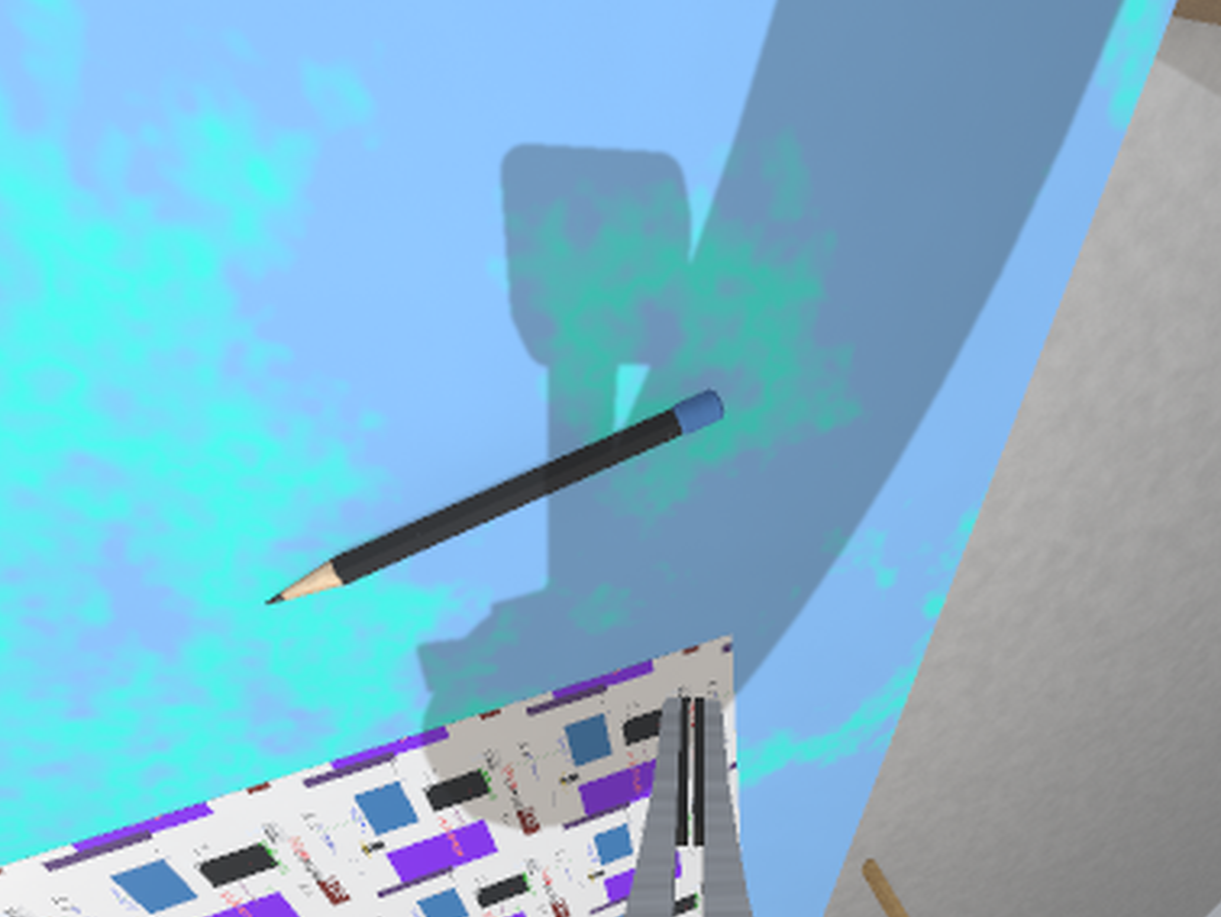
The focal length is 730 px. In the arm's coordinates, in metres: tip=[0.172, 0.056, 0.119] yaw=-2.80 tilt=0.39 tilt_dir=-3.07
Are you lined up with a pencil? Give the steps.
Pencil: at (508, 495)
Spot straight below the gripper: (577, 469)
Offset right in the picture ≈ -0.017 m
Offset up in the picture ≈ -0.004 m
Picture right, in the arm's axes = (cos(yaw), sin(yaw)) = (cos(-2.80), sin(-2.80)) = (-0.942, -0.335)
Picture up, in the arm's axes = (-sin(yaw), cos(yaw)) = (0.335, -0.942)
Move = offset right * picture right + offset up * picture up = -0.017 * (-0.942, -0.335) + (-0.004) * (0.335, -0.942) = (0.015, 0.009) m
Target = tip + move = (0.172, 0.056) + (0.015, 0.009) = (0.187, 0.065) m
Length of the move = sqrt(0.015^2 + 0.009^2) = 0.017 m
Lined up (within 0.02 m)? 0.017 < 0.02, so yes
